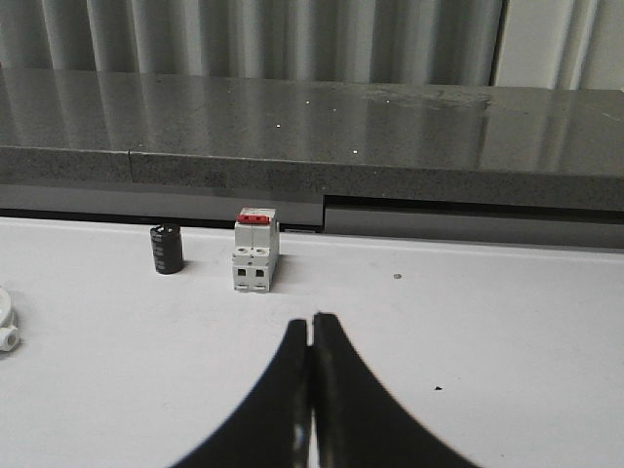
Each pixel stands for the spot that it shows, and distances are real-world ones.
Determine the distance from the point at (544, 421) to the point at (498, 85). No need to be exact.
I'd say 0.90 metres.

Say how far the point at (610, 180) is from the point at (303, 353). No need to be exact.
approx 0.54 metres

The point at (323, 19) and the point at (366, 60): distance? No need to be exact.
Straight line: 0.13 metres.

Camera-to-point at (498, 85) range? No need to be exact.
It's roughly 1.07 metres from the lens.

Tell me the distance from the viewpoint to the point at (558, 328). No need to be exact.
Estimated at 0.44 metres.

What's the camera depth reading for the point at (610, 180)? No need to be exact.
About 0.52 metres from the camera.

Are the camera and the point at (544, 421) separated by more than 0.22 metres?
yes

